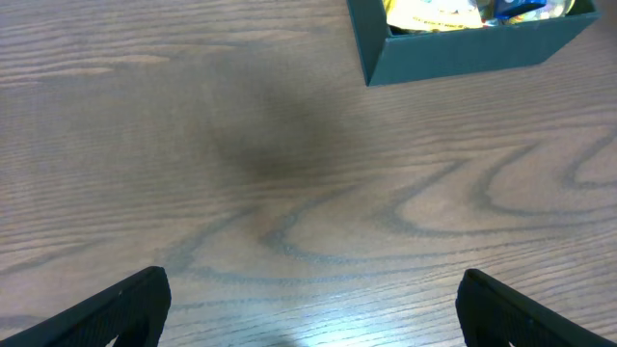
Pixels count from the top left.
Is the small blue box @ column 415, row 57 on the gripper's right or left side? right
Would you say the end effector should go up or down, in its camera view, to point directly at the small blue box @ column 415, row 57? up
What distance along the pointing axis separates the jaws from the small blue box @ column 415, row 57, in inches? 9.5
